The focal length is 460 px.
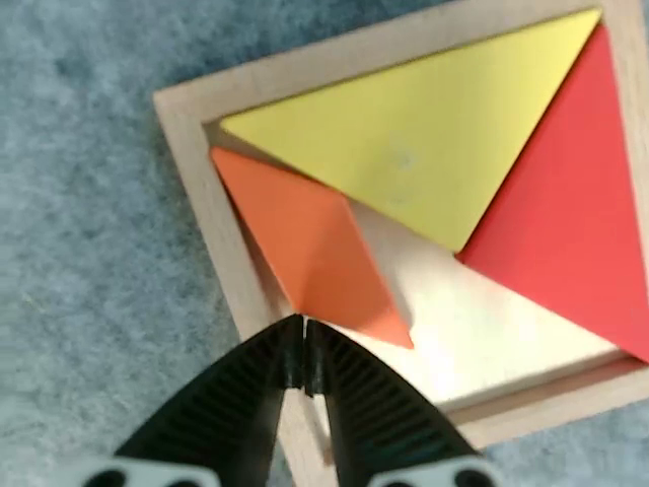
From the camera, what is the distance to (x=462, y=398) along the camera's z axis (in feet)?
0.45

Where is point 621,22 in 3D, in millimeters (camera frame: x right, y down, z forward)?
(70, -54, 112)

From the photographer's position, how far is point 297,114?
110 mm

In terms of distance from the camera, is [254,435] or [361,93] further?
[361,93]

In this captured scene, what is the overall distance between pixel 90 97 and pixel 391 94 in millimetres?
75

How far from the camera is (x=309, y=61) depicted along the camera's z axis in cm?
10.8

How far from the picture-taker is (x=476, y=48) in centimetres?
11.0

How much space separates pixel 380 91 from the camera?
11.0cm

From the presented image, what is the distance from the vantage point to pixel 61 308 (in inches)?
4.96

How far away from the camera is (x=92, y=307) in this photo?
127 millimetres

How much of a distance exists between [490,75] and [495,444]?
110mm

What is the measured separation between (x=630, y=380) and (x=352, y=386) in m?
0.09

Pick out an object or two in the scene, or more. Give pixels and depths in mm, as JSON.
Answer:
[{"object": "yellow triangle", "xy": [426, 152], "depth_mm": 113}]

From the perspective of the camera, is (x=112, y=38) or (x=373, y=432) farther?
(x=112, y=38)

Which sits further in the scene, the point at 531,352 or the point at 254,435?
the point at 531,352

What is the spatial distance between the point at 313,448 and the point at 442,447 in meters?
0.06

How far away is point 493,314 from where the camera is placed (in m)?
0.13

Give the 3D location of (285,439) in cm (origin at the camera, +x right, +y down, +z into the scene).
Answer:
(-1.4, 5.5, 13.0)
